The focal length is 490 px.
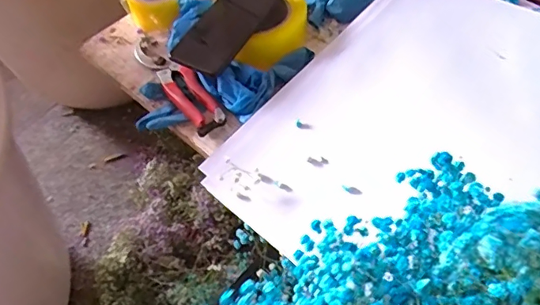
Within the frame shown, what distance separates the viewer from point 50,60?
4.102ft

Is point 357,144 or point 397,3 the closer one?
point 357,144

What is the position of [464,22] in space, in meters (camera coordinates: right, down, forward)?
(0.257, -0.172, 0.652)

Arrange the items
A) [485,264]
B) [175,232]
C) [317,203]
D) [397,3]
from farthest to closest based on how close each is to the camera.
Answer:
[175,232] > [397,3] > [317,203] > [485,264]

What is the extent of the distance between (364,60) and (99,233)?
2.915 feet

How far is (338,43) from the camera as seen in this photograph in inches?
25.22

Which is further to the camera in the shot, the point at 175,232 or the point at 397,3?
the point at 175,232

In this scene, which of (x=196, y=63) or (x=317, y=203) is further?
(x=196, y=63)

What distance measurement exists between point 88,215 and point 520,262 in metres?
1.135

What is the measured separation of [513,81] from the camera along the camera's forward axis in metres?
0.595

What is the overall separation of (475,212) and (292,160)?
0.214m

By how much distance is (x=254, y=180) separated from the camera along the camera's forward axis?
510 mm

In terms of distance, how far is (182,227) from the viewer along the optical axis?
1117 millimetres

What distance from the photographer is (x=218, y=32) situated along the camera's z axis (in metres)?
0.609

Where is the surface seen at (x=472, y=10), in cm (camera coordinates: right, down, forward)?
(27.2, -19.0, 66.2)

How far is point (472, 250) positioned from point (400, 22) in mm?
385

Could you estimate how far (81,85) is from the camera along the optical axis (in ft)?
4.712

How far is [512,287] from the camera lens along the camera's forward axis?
13.16 inches

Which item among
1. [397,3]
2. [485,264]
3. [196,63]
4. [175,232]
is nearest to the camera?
[485,264]

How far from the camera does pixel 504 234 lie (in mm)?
352

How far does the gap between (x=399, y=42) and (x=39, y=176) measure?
1144mm

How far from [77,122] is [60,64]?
22.7cm

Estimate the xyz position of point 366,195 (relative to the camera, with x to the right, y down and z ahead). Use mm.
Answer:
(100, 44, 510)
